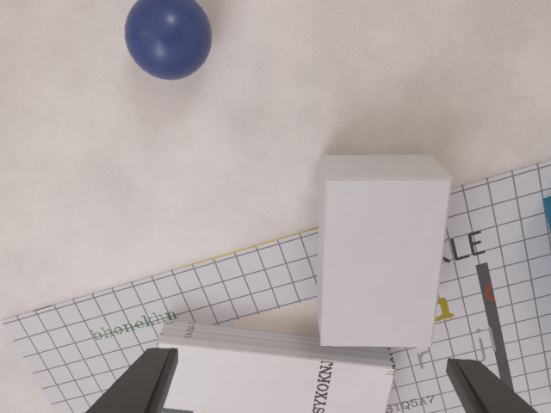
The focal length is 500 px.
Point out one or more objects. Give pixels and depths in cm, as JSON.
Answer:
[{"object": "block", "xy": [380, 249], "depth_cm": 24.0}, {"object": "ball", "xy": [168, 37], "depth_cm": 21.2}]

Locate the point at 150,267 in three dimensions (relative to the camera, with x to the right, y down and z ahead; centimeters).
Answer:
(-7.4, 3.6, 29.6)

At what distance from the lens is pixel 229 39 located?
250mm

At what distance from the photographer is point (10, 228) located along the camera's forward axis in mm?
289

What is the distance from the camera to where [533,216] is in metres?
0.28

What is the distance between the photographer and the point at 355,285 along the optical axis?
0.811ft

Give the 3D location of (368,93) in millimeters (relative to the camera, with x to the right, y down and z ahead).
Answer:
(47, -58, 258)

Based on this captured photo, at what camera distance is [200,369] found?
0.953 feet

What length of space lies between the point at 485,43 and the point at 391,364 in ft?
0.59

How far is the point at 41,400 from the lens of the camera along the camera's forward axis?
13.11 inches

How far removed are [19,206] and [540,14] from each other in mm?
292

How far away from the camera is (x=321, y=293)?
0.842ft

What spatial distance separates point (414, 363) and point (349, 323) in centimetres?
8.6

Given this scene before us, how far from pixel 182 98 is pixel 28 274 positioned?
145 mm

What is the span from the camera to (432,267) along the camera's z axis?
0.24 m
